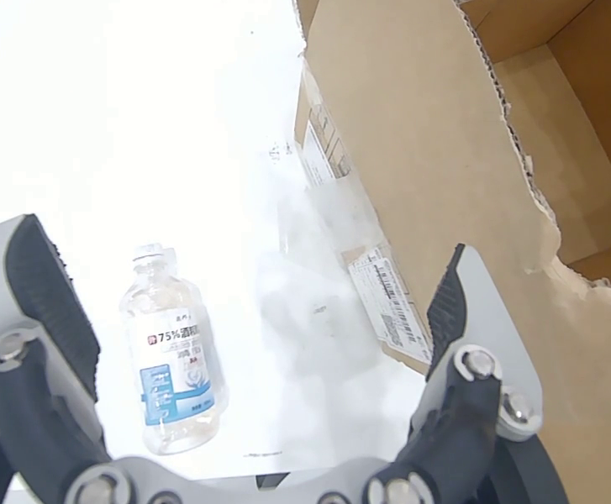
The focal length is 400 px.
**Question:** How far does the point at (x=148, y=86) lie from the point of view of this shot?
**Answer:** Estimated at 0.414 meters.

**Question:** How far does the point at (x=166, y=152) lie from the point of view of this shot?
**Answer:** Estimated at 0.409 meters.

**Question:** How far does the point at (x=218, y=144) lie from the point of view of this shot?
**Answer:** Estimated at 0.415 meters.

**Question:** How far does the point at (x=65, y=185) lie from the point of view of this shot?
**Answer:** Estimated at 0.395 meters.

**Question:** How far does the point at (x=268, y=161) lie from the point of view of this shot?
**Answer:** Estimated at 0.418 meters.

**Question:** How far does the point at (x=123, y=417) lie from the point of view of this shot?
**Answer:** Estimated at 0.378 meters.

